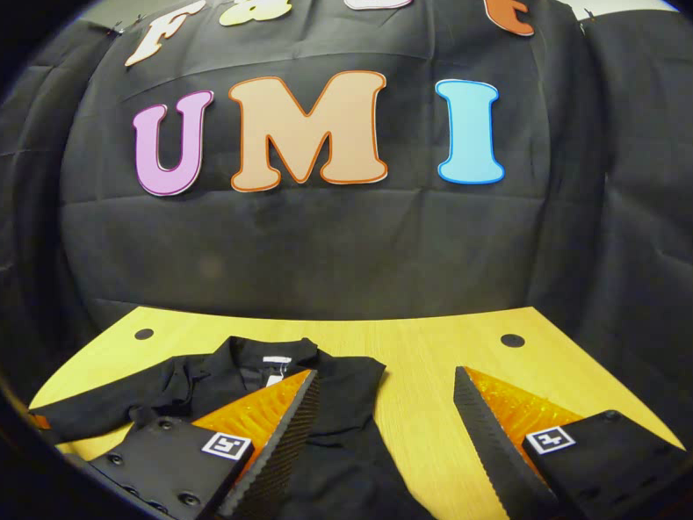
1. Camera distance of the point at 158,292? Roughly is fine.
Roughly 27 inches
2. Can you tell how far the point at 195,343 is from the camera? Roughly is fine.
Roughly 21 inches
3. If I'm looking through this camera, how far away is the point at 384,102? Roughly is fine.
Roughly 21 inches
